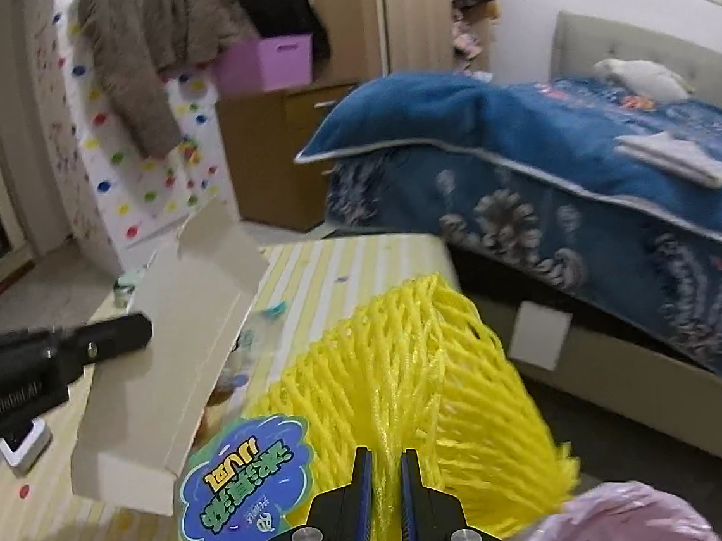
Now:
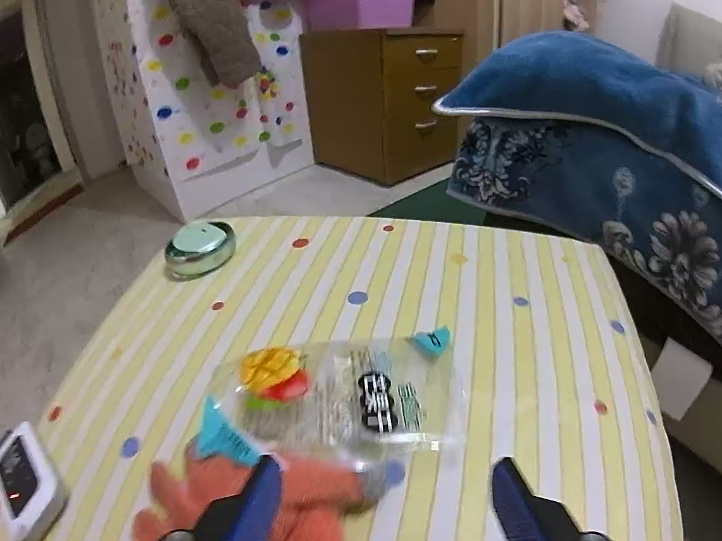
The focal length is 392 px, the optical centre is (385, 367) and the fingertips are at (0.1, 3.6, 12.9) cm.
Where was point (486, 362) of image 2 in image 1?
[307, 319]
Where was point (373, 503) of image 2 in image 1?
[214, 433]
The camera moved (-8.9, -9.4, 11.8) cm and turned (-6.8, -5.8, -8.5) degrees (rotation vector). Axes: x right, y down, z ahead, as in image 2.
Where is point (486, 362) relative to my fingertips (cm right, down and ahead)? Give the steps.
Same point in image 1: (307, 319)
Lens distortion: small
Corrected for the turn = (307, 319) rotated by (6.8, 5.8, 8.5) degrees = (358, 264)
Shift in x = 358 − 486 = -128 px
Pixels from centre = 358 − 385 = -27 px
Depth = (focal length × move right − pixels from centre × move ahead) ÷ shift = (392 × (-8.9) − (-27) × 11.8) ÷ (-128) = (-3488.8 − (-318.6)) ÷ (-128) = -3170.2 ÷ (-128) = 24.8 cm
Right of the camera = (x − centre x) × depth ÷ focal length = (486 − 385) × 24.8 ÷ 392 = 6.4 cm
Down from the camera = (y − centre y) × depth ÷ focal length = (362 − 367) × 24.8 ÷ 392 = -0.3 cm
Offset = (right, down, depth) − fingertips = (6.4, -0.3, 24.8) − (0.1, 3.6, 12.9) = (6.3, -3.9, 11.9) cm
Would the fingertips close on that exact spot? no
